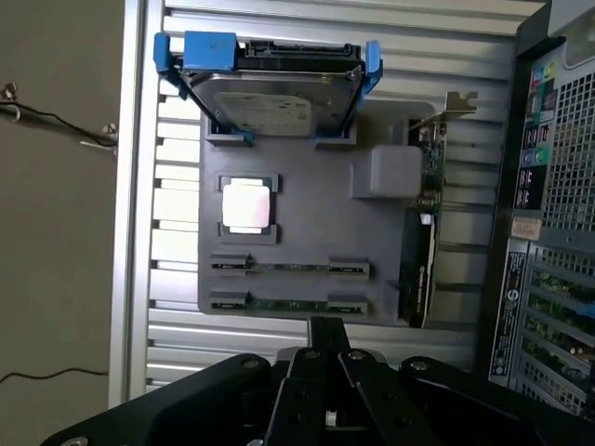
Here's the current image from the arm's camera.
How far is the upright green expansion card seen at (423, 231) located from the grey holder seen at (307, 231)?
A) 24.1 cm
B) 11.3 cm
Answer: B
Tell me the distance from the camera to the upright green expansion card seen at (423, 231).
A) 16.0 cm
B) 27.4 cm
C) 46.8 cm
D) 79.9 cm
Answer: B
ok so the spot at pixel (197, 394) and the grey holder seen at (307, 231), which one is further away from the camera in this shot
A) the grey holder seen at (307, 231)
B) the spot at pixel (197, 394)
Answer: A
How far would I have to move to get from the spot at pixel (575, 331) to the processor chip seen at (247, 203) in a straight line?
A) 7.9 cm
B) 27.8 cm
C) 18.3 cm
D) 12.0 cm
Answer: B
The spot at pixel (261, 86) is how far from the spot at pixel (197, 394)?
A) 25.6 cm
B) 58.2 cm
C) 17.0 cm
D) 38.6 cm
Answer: C
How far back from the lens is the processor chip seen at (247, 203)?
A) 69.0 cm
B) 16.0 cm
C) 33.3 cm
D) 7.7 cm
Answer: C
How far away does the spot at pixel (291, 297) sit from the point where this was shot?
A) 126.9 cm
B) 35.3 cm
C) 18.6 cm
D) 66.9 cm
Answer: B
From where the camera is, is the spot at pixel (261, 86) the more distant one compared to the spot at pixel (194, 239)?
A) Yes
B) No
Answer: B
